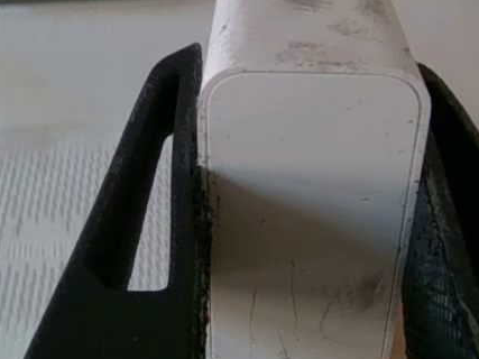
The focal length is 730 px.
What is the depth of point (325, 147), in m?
0.091
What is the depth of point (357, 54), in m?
0.089
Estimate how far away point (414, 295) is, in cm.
9.7
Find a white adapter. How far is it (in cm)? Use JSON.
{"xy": [312, 89], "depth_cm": 8.7}
